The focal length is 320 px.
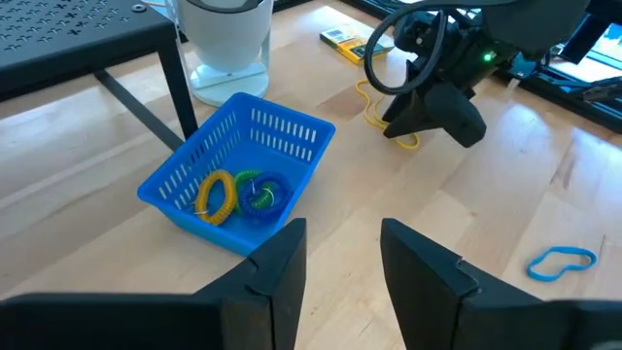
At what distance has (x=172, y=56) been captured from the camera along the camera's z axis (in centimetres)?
23.4

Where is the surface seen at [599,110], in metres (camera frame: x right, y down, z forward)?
(0.427, -0.101, 0.465)

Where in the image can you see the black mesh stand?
(79, 39)

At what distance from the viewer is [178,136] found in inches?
14.10

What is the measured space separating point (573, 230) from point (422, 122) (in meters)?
0.199

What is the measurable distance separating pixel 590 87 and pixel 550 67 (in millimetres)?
81

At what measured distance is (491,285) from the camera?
0.063 metres

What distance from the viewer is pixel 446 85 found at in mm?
320

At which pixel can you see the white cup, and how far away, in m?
[230, 44], 0.340 m

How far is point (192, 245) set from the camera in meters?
0.278

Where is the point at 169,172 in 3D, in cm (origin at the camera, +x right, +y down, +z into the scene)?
(-12.0, -0.5, 26.2)

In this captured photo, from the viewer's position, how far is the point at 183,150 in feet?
0.890

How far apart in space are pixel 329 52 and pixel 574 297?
1.461ft

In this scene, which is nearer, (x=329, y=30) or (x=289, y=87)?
(x=289, y=87)

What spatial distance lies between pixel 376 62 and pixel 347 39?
6.8 cm

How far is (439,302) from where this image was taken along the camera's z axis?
0.066 metres

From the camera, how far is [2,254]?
25.4cm

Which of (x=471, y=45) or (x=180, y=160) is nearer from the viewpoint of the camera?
(x=180, y=160)

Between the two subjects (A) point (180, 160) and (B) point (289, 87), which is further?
(B) point (289, 87)
